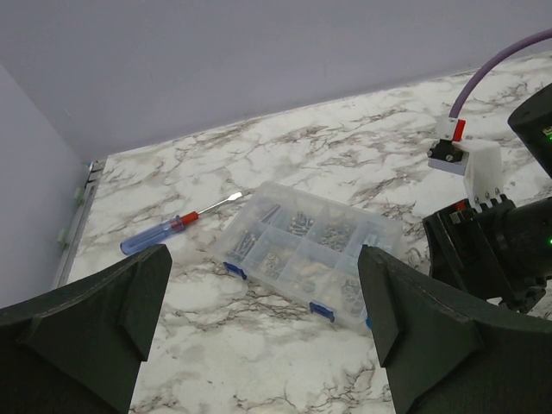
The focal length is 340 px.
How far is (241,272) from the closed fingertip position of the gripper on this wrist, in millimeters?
259

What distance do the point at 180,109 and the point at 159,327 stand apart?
0.414 metres

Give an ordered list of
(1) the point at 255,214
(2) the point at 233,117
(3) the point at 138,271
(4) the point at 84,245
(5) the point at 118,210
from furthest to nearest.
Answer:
1. (2) the point at 233,117
2. (5) the point at 118,210
3. (4) the point at 84,245
4. (1) the point at 255,214
5. (3) the point at 138,271

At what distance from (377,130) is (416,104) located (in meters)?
0.098

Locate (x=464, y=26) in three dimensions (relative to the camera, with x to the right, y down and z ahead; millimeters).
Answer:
(331, -329, 595)

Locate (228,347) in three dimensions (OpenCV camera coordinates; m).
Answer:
(-0.057, 0.155, 0.384)

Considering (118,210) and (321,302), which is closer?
(321,302)

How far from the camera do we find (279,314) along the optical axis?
398 millimetres

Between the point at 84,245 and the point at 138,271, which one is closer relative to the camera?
the point at 138,271

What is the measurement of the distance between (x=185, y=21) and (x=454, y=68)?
0.504 meters

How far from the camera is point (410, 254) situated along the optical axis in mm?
416

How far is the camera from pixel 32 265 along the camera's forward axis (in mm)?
510

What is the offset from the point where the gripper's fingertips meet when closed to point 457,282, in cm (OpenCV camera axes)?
(15.6, 4.1, 13.2)

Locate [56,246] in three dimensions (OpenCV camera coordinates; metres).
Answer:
(-0.375, 0.059, 0.565)

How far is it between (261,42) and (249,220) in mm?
326

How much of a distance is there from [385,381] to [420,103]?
47.6cm

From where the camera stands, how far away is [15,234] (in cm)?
49.2

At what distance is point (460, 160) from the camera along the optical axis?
0.288 meters

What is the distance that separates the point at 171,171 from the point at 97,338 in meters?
0.550

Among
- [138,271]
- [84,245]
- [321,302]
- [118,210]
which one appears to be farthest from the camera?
[118,210]

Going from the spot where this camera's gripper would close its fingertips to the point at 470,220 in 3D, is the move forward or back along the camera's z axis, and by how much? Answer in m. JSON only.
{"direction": "forward", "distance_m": 0.118}

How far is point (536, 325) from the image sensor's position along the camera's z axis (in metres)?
0.063

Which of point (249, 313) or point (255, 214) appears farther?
point (255, 214)

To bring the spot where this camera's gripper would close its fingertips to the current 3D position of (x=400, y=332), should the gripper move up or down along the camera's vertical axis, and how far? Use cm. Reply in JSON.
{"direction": "down", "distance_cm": 1.9}

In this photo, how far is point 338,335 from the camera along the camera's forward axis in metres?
0.370

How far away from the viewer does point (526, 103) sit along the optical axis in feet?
0.735

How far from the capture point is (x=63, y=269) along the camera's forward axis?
52.3cm
